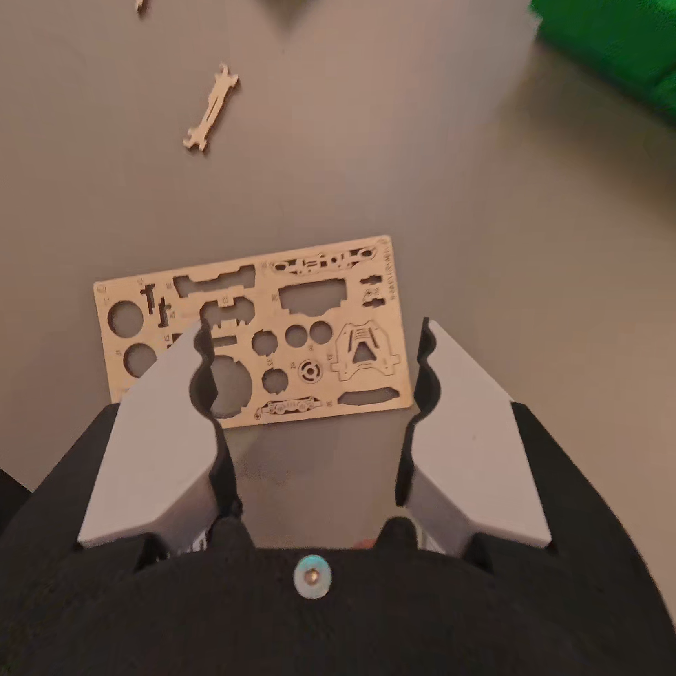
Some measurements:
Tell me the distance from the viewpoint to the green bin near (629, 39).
141 mm.
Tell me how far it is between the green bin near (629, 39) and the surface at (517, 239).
78 mm.
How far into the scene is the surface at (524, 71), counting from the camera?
176 mm.
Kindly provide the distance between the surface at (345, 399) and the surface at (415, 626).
133 mm.
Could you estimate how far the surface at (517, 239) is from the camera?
176 mm.
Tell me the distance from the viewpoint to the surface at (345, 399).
177 mm.
